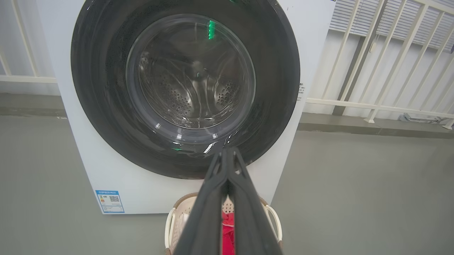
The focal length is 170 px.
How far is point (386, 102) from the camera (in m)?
1.518
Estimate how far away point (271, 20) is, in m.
0.325
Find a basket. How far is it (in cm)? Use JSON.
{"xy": [183, 205], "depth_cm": 50.4}
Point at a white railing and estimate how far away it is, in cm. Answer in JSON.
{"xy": [376, 106], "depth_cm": 148.5}
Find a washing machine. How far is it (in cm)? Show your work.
Position in the image: (185, 73)
Edge pixels: (65, 106), (303, 106)
Apparent size = 303 − 65 = 238 px
Real size ≈ 57.4 cm
Distance from the camera = focal length × real size ÷ apparent size = 170 × 57.4 ÷ 238 = 41.0 cm
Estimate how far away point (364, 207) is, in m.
0.729
